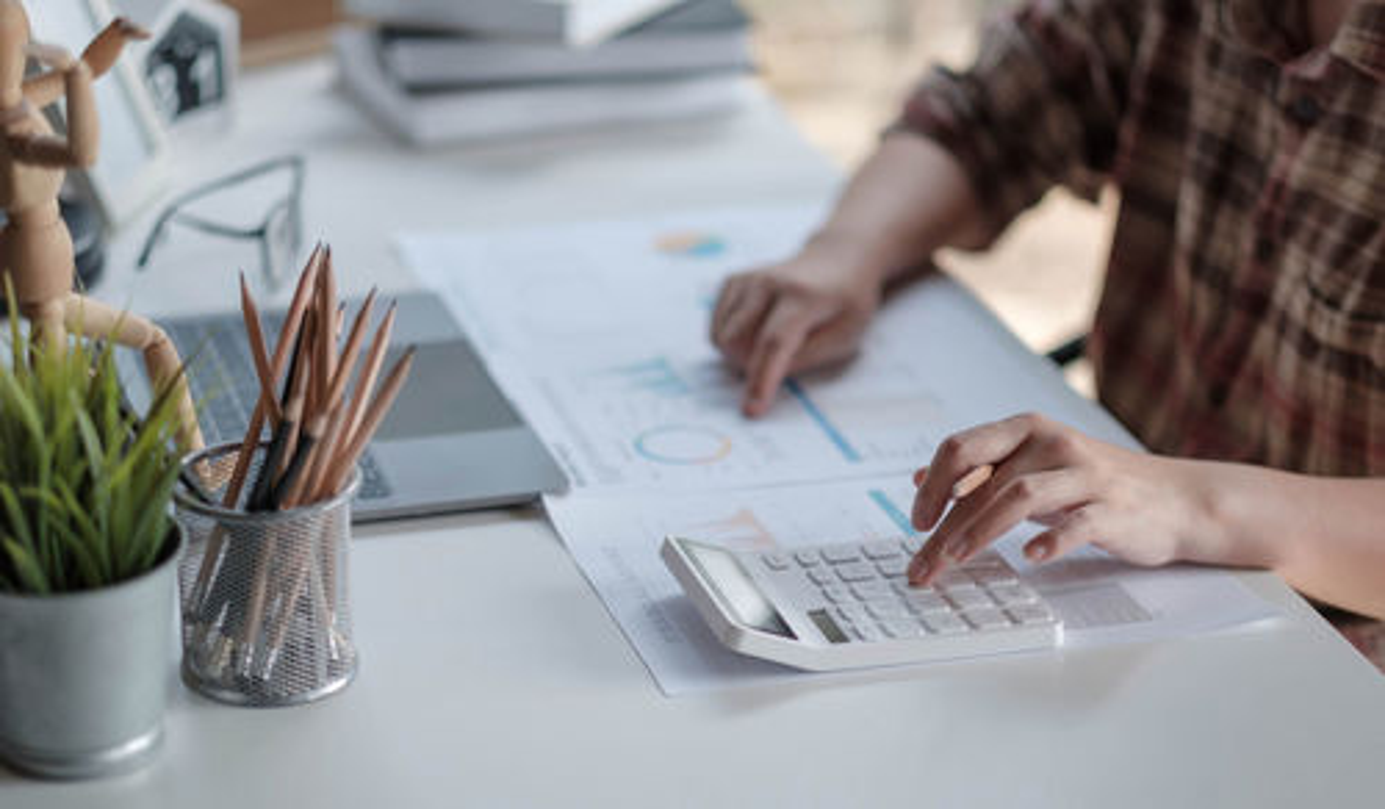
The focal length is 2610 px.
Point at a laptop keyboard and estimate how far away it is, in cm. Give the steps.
Location: (239, 386)
Endpoints: (167, 325), (383, 497)
Size in pixels = √((383 − 167)² + (497 − 325)²) = 276 px
Real size ≈ 16.3 cm
Depth = focal length × real size / size in pixels = 2610 × 16.3 / 276 = 154.1 cm
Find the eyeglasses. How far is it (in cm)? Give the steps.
Location: (264, 234)
Endpoints: (150, 231), (300, 214)
Size in pixels = √((300 − 150)² + (231 − 214)²) = 151 px
Real size ≈ 10.0 cm
Depth = focal length × real size / size in pixels = 2610 × 10.0 / 151 = 172.8 cm
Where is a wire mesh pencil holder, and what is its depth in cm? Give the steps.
Location: (264, 591)
Endpoints: (225, 444), (292, 702)
Size in pixels = √((292 − 225)² + (702 − 444)²) = 267 px
Real size ≈ 12.9 cm
Depth = focal length × real size / size in pixels = 2610 × 12.9 / 267 = 126.1 cm
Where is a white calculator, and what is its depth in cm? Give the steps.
Location: (860, 605)
Endpoints: (680, 583), (1062, 624)
Size in pixels = √((1062 − 680)² + (624 − 583)²) = 384 px
Real size ≈ 20.1 cm
Depth = focal length × real size / size in pixels = 2610 × 20.1 / 384 = 136.6 cm
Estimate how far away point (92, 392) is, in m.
1.221
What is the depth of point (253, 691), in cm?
128.5
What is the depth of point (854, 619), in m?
1.362
